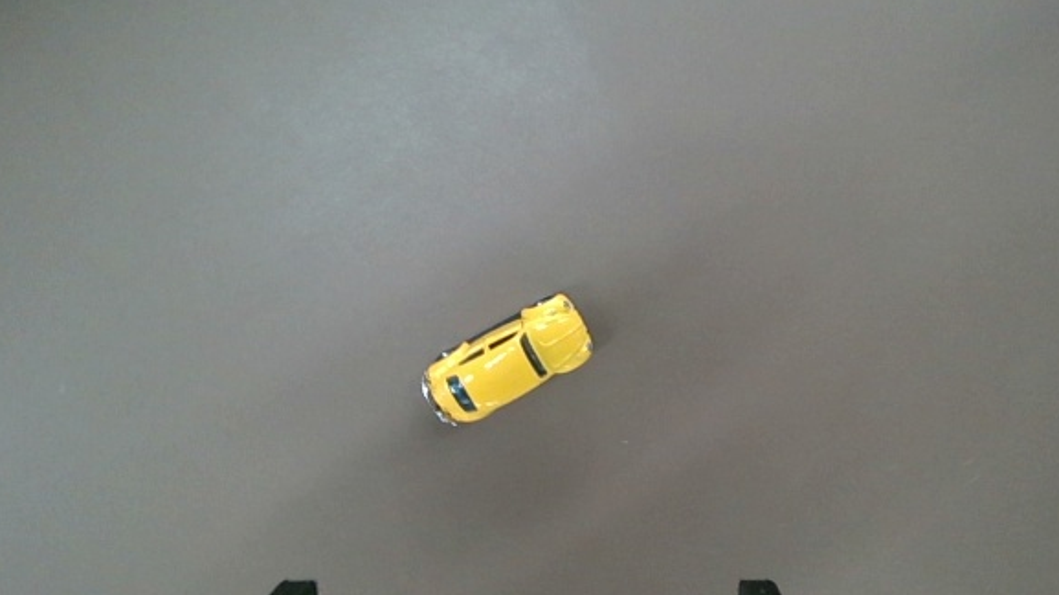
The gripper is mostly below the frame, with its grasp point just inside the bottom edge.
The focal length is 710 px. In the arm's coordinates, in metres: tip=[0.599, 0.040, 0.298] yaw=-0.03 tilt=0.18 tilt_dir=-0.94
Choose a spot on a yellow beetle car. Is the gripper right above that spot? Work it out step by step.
Yellow beetle car: at (542, 342)
Spot straight below the gripper: (506, 313)
Error right in the image ≈ 0.020 m
Error up in the image ≈ -0.013 m
Image right, in the arm's axes = (cos(yaw), sin(yaw)) = (cos(-0.03), sin(-0.03)) = (1.000, -0.030)
Image up, in the arm's axes = (-sin(yaw), cos(yaw)) = (0.030, 1.000)
Move = error right · image right + error up · image up = 0.020 · (1.000, -0.030) + (-0.013) · (0.030, 1.000) = (0.020, -0.014) m
New position = tip + move = (0.599, 0.040) + (0.020, -0.014) = (0.619, 0.026) m
Length of the move = √(0.020² + (-0.014)²) = 0.024 m
Lined up (within 0.02 m)? 0.024 ≥ 0.02, so no
